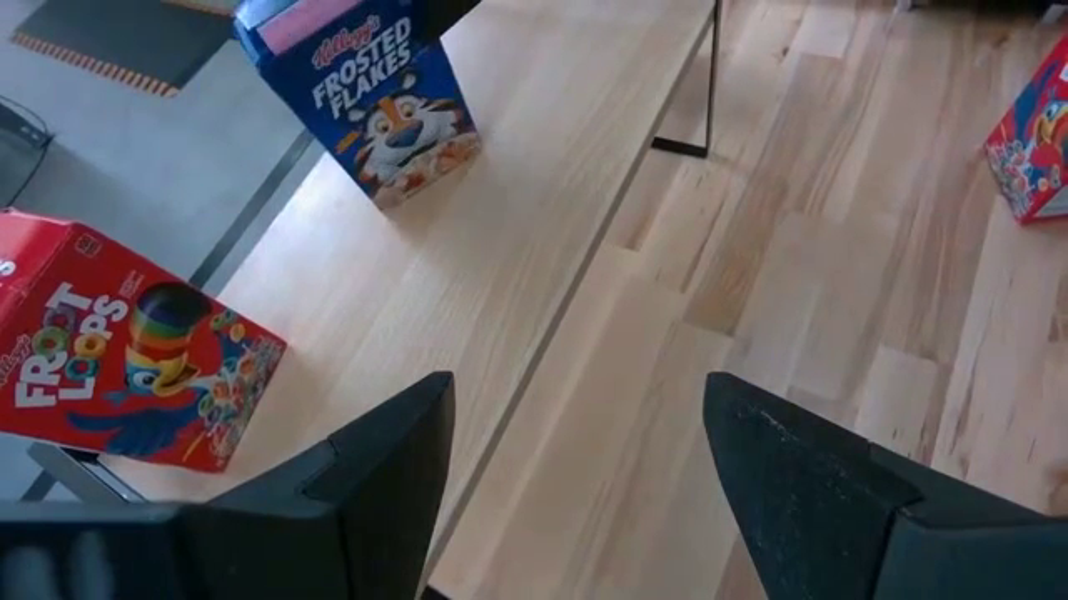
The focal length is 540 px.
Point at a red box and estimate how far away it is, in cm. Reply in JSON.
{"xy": [139, 365], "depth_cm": 21.6}
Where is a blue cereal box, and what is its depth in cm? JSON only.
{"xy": [342, 52], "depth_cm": 23.3}
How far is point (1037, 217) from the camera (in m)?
0.366
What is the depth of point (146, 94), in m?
2.260
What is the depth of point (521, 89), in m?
0.336
